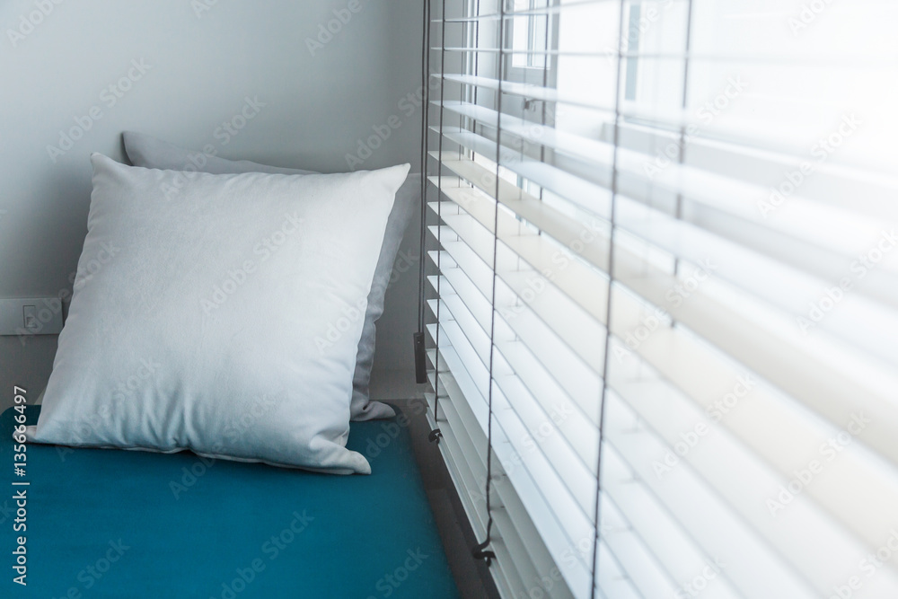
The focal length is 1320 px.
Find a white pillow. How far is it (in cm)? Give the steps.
Position in the image: (218, 316)
Edges: (30, 429), (407, 173)
Size in pixels = √((407 − 30)² + (429 − 173)²) = 456 px
True size ≈ 59.0 cm
Depth = focal length × true size ÷ size in pixels = 1320 × 59.0 ÷ 456 = 170.8 cm
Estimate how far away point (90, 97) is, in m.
2.021
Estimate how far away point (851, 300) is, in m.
0.904
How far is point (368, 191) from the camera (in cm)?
178.7
